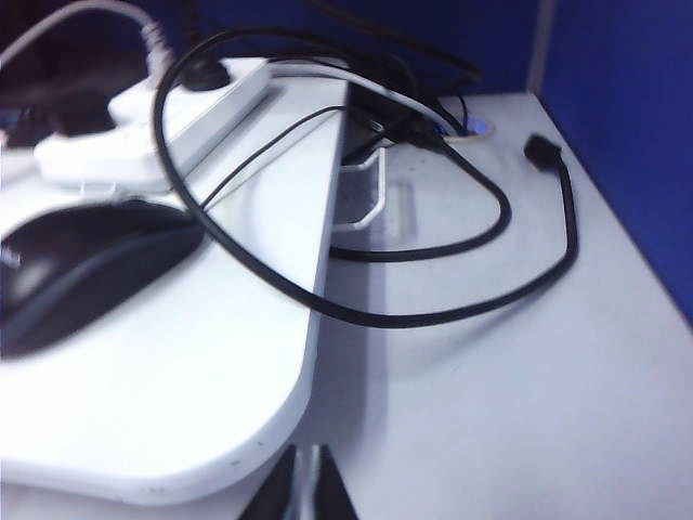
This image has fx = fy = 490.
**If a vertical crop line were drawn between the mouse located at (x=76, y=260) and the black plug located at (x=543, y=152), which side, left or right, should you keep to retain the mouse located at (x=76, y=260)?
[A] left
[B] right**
A

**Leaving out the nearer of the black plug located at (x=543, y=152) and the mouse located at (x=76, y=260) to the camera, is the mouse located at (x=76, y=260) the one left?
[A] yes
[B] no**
B

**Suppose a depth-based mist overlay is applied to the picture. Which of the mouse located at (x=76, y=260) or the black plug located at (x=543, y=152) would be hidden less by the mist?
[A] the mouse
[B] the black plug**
A

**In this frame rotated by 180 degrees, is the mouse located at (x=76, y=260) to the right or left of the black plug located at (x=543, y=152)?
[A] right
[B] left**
A

